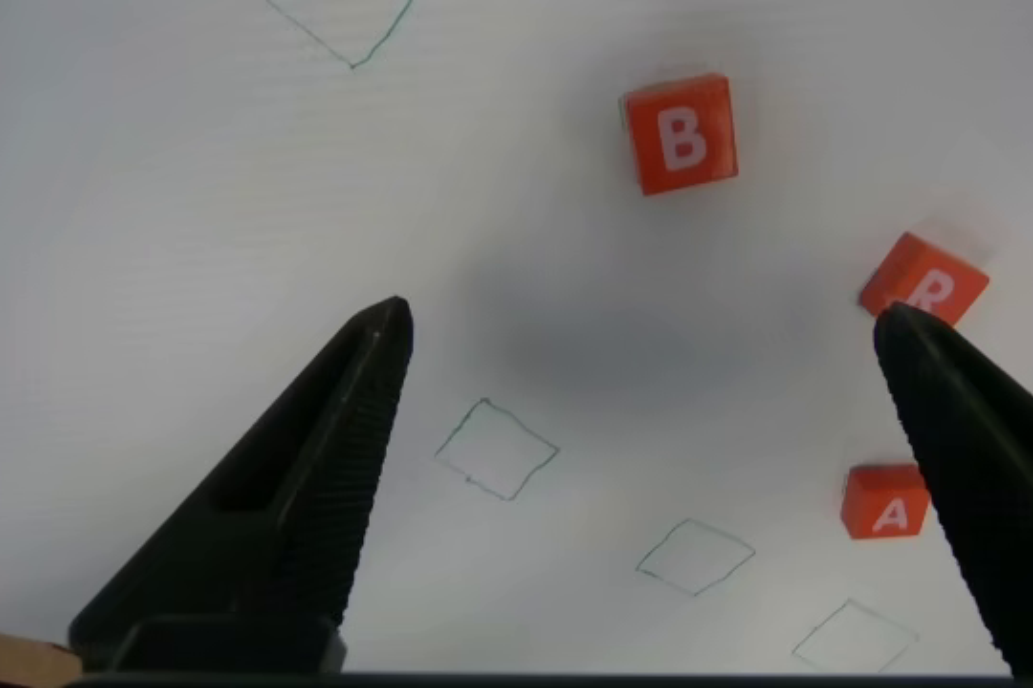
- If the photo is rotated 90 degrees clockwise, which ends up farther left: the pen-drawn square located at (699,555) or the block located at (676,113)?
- the pen-drawn square
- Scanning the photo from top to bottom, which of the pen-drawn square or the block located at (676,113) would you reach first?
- the block
